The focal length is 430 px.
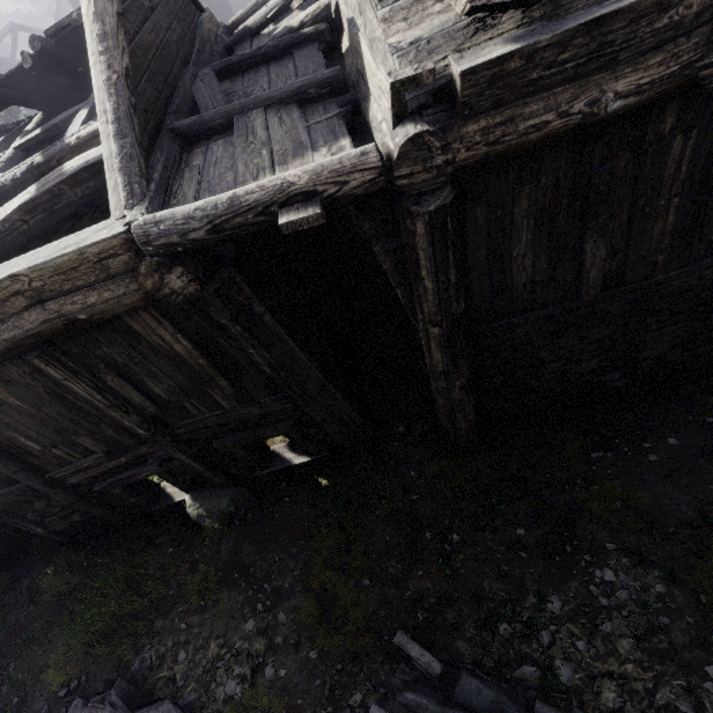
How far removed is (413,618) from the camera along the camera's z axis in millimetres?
5756

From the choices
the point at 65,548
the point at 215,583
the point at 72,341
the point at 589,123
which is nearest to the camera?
the point at 589,123

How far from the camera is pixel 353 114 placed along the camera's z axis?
5453 mm

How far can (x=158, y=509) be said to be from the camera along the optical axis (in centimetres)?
788

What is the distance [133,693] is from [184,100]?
8630mm

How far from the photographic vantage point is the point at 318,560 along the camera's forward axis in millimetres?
6571

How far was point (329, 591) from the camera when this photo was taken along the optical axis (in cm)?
593

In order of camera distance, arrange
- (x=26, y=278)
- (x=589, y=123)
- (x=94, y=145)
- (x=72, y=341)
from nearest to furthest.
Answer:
1. (x=589, y=123)
2. (x=26, y=278)
3. (x=72, y=341)
4. (x=94, y=145)

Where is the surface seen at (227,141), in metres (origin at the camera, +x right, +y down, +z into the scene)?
(-1.59, -2.61, 5.32)

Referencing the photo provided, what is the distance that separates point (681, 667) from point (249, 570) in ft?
18.4

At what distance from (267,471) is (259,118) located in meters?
5.35

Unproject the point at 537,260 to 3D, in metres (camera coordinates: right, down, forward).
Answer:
(2.01, -1.06, 5.03)

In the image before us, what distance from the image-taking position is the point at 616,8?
3.47 meters

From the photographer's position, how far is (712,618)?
16.1 ft

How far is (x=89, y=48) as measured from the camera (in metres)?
4.75

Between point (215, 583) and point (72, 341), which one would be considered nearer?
point (72, 341)

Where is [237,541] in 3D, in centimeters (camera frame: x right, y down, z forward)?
(-205, 318, 715)

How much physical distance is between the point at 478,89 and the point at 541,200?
1323mm

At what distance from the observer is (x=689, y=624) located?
16.4ft

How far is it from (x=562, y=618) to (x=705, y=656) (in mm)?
1358

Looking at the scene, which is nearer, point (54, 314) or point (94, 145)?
point (54, 314)

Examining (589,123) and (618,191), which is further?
(618,191)

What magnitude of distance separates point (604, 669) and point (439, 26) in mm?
6738
